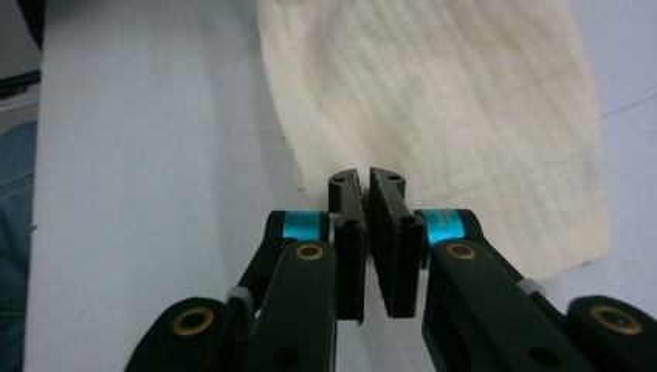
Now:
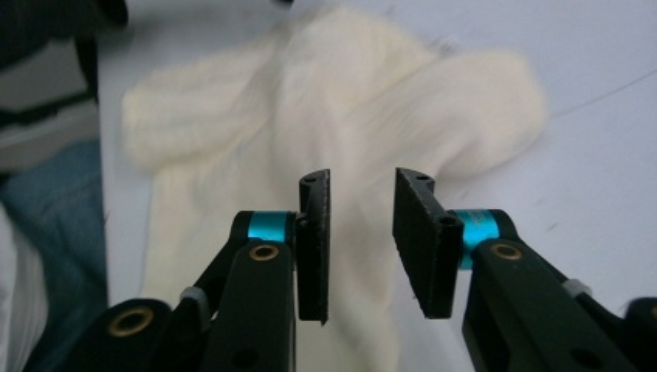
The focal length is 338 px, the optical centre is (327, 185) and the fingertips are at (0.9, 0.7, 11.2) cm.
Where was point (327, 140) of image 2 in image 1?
[321, 139]
